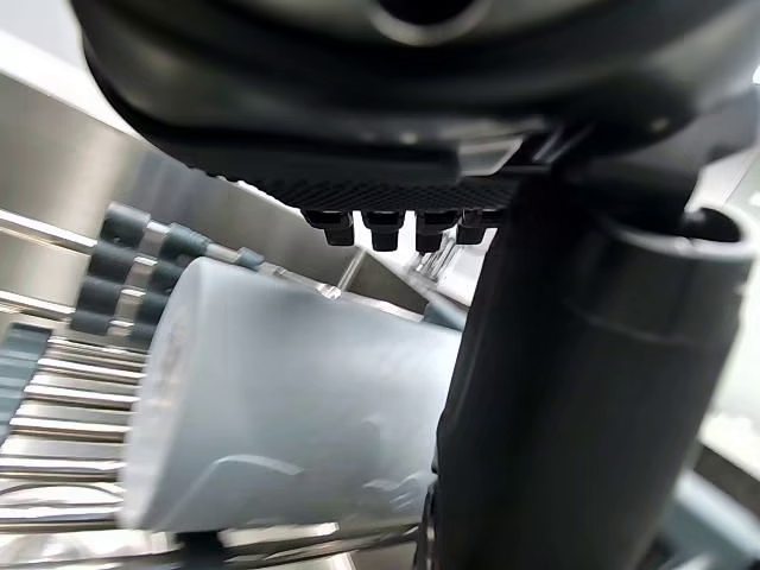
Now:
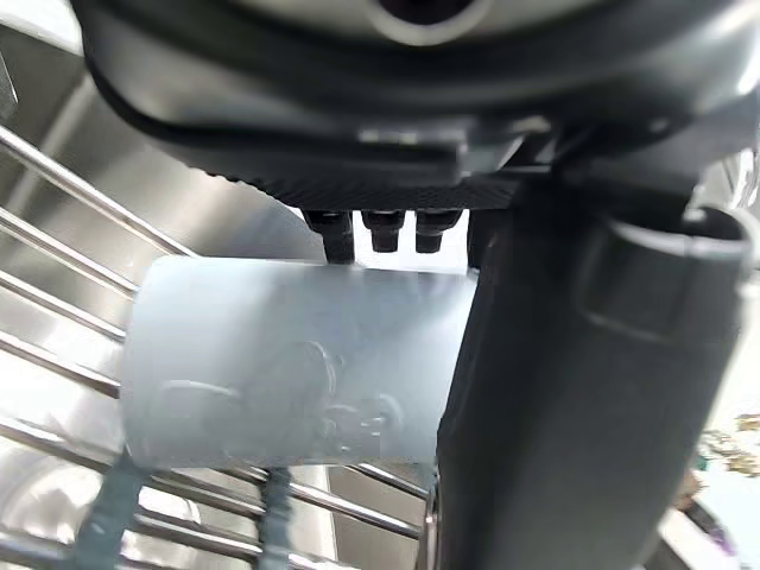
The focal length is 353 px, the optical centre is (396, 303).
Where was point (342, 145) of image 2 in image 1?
on the gripper
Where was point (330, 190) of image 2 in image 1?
on the gripper
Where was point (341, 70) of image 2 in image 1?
on the gripper
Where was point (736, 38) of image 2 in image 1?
on the gripper
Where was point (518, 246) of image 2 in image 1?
on the gripper
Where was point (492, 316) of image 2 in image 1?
on the gripper
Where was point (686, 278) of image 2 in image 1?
on the gripper
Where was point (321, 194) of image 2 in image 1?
on the gripper
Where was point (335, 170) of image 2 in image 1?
on the gripper
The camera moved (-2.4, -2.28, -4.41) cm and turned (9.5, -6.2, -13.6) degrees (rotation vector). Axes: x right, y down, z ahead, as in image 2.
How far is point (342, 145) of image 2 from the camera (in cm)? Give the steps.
Match in image 1: it moves with the camera, so can't triangulate
Depth ≈ 5.5 cm
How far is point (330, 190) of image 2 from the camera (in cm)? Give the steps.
Match in image 1: it moves with the camera, so can't triangulate
Depth ≈ 7.0 cm
